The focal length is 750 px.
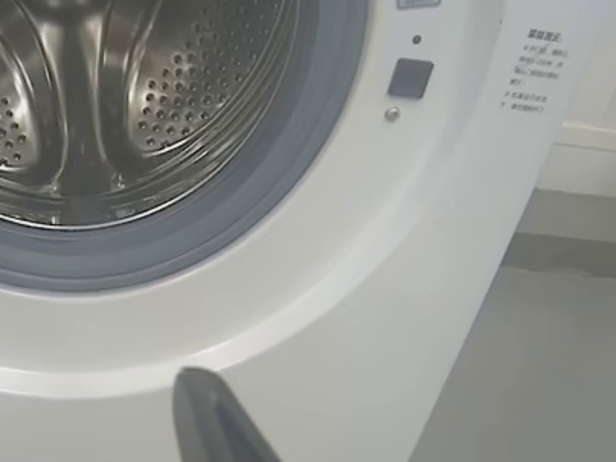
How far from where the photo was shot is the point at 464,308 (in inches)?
21.70

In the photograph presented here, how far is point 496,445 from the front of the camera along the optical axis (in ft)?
3.174

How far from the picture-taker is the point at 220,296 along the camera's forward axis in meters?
0.516

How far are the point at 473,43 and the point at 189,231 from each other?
0.192m

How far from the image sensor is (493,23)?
1.540 feet

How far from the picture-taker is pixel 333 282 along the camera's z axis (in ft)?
1.714

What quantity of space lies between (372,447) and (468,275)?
0.149 metres

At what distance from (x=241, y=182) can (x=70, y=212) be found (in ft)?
0.364

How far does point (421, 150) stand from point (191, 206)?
14.1 centimetres

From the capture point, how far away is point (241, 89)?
0.471 meters

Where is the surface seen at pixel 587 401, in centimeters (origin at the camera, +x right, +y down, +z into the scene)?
(34.2, 22.1, 111.7)

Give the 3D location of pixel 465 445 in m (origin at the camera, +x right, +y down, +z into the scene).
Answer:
(0.171, 0.246, 0.950)

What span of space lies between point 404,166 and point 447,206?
0.035 meters

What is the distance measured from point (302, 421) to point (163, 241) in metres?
0.174

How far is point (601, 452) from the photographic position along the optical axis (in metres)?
1.017

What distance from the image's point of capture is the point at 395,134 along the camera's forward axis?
0.498 m

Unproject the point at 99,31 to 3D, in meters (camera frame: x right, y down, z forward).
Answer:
(-0.119, -0.119, 0.440)

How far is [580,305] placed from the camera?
138.6cm
